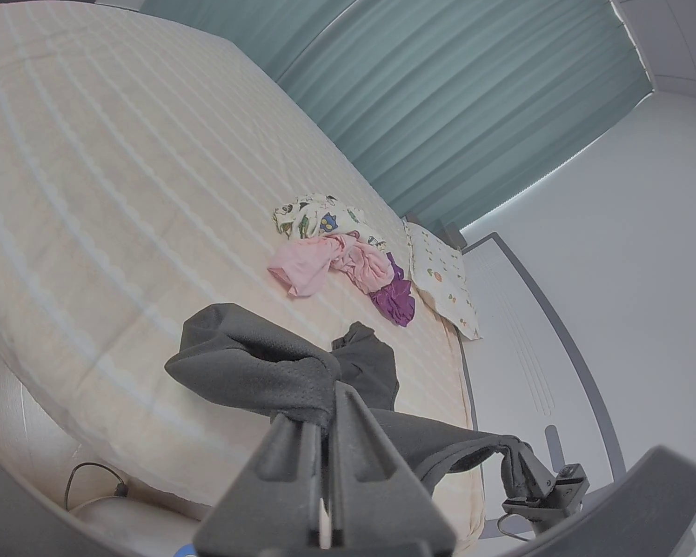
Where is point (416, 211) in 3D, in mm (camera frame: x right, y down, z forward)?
(533, -508, 1799)

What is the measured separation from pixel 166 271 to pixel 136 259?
41 millimetres

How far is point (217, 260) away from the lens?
1.054 ft

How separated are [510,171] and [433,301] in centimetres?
129.7

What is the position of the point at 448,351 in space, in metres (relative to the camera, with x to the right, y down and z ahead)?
(0.409, 0.295, 0.939)

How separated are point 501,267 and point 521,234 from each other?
29.6 cm

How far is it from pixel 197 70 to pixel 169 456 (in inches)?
36.85

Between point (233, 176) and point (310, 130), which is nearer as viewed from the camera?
point (233, 176)

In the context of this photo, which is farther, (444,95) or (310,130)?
(444,95)

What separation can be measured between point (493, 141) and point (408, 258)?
1135 mm

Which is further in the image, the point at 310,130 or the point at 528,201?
the point at 528,201

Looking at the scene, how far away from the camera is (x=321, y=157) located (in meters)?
0.924

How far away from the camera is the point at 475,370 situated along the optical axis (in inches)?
36.08

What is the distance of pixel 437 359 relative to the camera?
2.629 feet

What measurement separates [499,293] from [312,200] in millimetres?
1030

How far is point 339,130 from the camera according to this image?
1485mm

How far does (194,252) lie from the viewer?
0.960 ft

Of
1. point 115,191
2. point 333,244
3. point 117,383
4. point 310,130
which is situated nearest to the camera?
point 117,383

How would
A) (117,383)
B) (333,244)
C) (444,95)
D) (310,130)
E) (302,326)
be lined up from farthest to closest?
(444,95)
(310,130)
(333,244)
(302,326)
(117,383)

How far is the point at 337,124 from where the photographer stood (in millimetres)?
1459

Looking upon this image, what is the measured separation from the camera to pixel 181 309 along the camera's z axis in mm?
245

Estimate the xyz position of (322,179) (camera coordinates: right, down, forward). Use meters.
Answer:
(-0.086, -0.342, 0.796)

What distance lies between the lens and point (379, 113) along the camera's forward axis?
1.382 m
